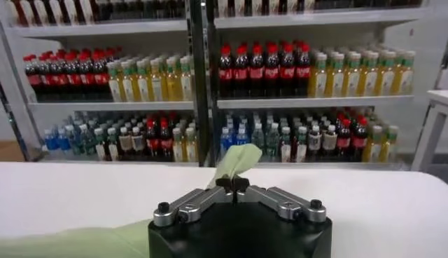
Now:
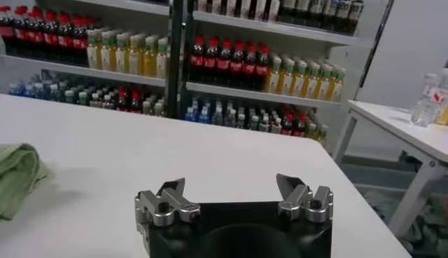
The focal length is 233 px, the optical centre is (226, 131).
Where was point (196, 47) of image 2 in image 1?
[223, 59]
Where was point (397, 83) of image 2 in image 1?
out of view
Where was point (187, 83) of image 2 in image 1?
[218, 102]
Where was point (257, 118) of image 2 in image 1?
[305, 130]
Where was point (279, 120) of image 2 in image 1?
[333, 127]
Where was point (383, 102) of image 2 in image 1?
out of view
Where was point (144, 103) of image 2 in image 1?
[174, 130]
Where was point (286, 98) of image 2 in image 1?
[339, 100]
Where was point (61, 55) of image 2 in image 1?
[86, 93]
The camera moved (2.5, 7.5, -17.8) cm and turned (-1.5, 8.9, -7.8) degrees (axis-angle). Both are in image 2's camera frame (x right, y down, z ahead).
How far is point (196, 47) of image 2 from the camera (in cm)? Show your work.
Same point in image 1: (223, 59)
Lens distortion: small
With the camera's turn undone = (223, 59) rotated by (1.5, -8.9, 7.8) degrees = (197, 49)
Disparity in y = 49 − 47 = 2 px, too small to triangulate
Estimated depth ≈ 119.9 cm
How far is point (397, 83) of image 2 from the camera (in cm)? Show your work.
Same point in image 1: out of view, so can't triangulate
Estimated depth ≈ 185.8 cm
